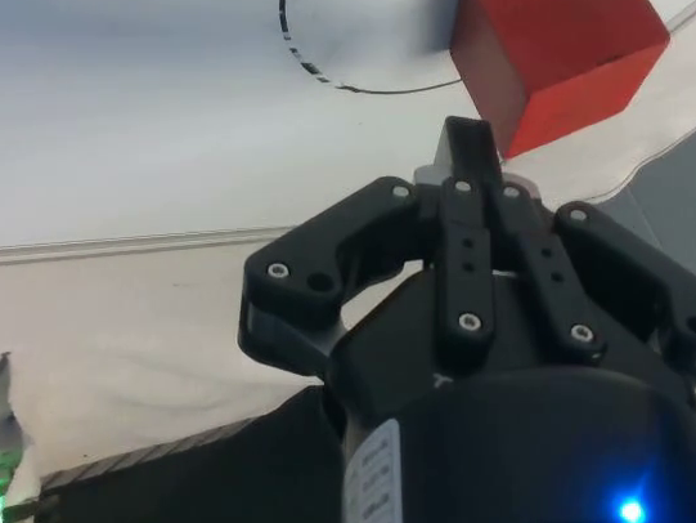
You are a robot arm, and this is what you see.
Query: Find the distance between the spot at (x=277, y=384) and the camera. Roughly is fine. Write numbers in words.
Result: Eighty-eight centimetres.
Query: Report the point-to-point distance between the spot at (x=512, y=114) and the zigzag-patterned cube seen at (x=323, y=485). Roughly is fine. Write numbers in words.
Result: Not in the image.
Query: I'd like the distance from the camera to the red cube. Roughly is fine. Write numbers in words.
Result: Twenty-four centimetres.
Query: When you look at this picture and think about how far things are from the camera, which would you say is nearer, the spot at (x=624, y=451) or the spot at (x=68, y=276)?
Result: The spot at (x=624, y=451).
